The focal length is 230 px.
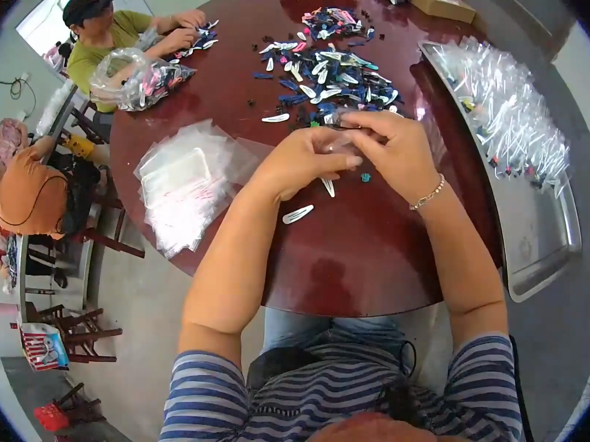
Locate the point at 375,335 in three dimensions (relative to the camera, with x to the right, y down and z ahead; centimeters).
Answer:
(17.7, 25.5, 43.4)

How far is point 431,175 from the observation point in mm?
205

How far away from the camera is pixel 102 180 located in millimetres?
1239

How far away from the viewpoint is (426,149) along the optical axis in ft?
0.66

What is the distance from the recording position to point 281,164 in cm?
24.4

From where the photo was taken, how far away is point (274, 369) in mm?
420

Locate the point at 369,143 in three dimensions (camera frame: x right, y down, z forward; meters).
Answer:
(0.081, -0.084, 0.227)

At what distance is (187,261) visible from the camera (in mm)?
332

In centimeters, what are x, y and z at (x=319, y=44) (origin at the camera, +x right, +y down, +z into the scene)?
(5.8, -42.2, 41.9)

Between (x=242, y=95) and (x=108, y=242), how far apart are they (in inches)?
65.45

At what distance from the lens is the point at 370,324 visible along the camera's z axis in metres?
0.45

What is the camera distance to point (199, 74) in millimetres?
456

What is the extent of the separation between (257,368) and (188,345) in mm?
259

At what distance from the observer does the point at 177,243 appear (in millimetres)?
337
